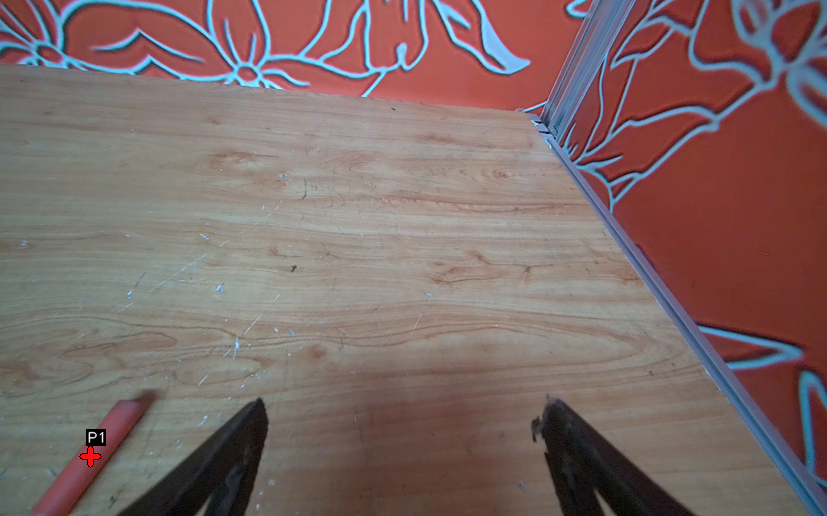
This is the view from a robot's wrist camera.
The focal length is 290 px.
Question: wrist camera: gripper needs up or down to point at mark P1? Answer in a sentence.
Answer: Move down in the image.

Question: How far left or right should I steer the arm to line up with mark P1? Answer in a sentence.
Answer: I'd say 13.5 cm to the left.

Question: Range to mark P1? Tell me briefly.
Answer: 12.5 cm, roughly.

